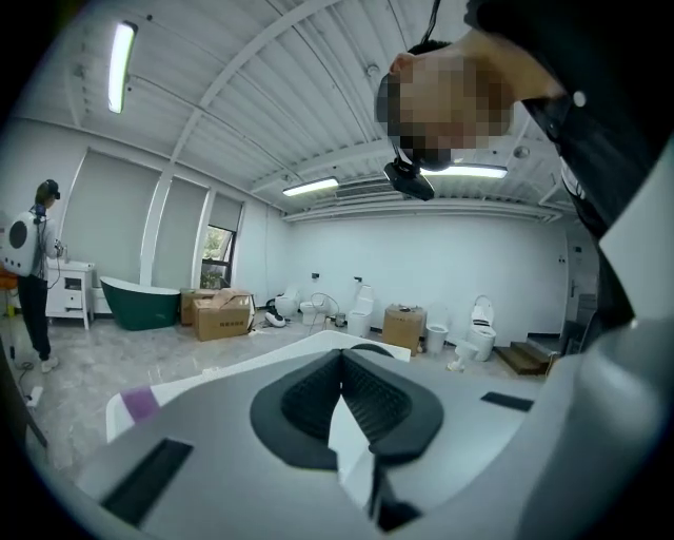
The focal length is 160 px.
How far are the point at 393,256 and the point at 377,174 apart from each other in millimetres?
1596

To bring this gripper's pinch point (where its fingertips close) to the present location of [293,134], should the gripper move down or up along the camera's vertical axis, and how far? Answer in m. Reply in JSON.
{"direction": "up", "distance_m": 1.894}

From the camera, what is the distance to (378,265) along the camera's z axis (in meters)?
3.272

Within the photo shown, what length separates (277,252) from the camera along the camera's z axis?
4.103m

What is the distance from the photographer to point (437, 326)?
232.8cm

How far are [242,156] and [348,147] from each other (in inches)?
69.63

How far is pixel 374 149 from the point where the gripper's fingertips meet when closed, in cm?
231.8

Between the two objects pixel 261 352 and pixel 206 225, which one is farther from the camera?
pixel 206 225

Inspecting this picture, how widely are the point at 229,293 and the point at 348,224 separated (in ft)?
9.258

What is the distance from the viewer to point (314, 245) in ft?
13.281

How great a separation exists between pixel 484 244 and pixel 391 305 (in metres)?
2.165

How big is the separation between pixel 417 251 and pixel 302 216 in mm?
2753

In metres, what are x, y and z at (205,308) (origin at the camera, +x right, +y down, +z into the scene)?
(-1.727, 0.494, 1.719)

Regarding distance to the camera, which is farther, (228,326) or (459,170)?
(228,326)

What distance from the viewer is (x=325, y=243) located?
153.40 inches

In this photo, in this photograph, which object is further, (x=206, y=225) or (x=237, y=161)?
(x=206, y=225)

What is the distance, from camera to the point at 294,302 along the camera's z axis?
3.662m

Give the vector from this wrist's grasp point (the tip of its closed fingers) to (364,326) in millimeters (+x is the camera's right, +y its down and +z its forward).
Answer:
(481, 935, 2616)

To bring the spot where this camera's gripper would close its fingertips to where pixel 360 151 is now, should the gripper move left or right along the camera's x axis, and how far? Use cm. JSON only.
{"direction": "right", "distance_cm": 29.9}

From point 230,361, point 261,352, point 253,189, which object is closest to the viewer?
point 230,361

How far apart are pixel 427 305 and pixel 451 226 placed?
1.611 m

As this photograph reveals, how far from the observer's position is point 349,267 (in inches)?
140.59

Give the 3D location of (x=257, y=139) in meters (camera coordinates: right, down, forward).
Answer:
(-1.154, -1.899, 1.775)

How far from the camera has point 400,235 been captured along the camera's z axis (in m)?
3.098

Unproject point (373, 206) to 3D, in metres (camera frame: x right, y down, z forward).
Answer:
(0.695, -1.255, 2.920)

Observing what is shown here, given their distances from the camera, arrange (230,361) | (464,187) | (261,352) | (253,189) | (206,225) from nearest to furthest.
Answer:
(230,361)
(261,352)
(464,187)
(206,225)
(253,189)

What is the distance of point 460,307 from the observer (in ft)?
8.174
